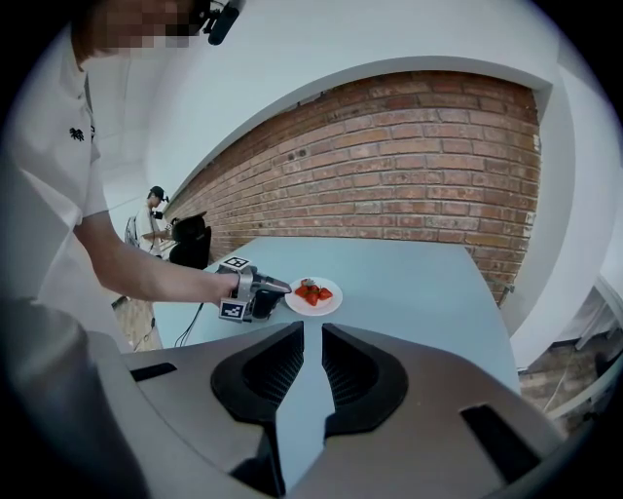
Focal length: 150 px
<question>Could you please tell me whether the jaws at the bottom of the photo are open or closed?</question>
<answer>The jaws are open, with a gap between them.</answer>
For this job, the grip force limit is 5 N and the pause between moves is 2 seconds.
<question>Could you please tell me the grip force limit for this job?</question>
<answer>The grip force limit is 5 N.</answer>
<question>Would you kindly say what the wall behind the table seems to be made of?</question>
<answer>Bricks with mortar</answer>
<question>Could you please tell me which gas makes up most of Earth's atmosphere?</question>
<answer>Nitrogen</answer>
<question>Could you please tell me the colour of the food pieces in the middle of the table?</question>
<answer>The food pieces are red.</answer>
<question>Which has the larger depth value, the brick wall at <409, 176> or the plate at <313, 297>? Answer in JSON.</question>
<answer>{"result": "brick wall"}</answer>
